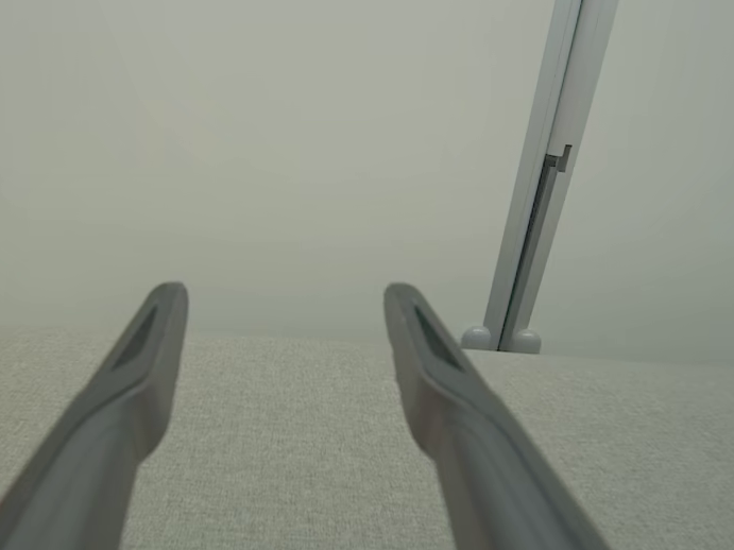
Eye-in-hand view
<question>Determine whether the point at (x=591, y=164) is located at a distance greater than 50 centimetres from the camera.</question>
<answer>yes</answer>
<question>Please tell me whether the point at (x=596, y=239) or the point at (x=210, y=81) is farther from the camera.</question>
<answer>the point at (x=596, y=239)</answer>
<question>Looking at this photo, what's the depth of the point at (x=613, y=14) in centimetres?</question>
<answer>61.2 centimetres</answer>
<question>Tell me the distance between the point at (x=371, y=286) and the point at (x=613, y=14). (in centimetres)</question>
<answer>42.9 centimetres</answer>
